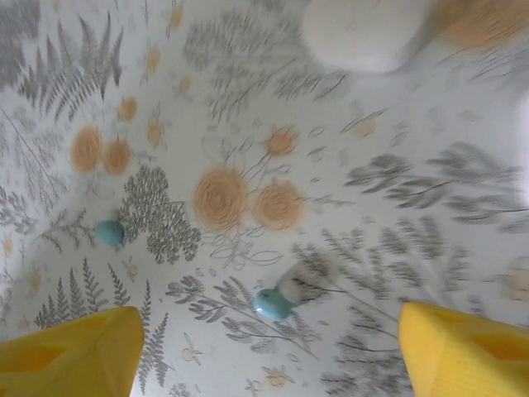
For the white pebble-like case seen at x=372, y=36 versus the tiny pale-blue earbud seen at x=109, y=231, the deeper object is the tiny pale-blue earbud.
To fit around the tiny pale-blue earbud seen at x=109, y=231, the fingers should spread 0.021 m.
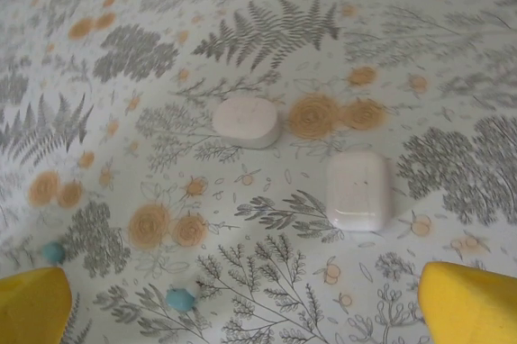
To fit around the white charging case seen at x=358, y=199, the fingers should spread 0.042 m.
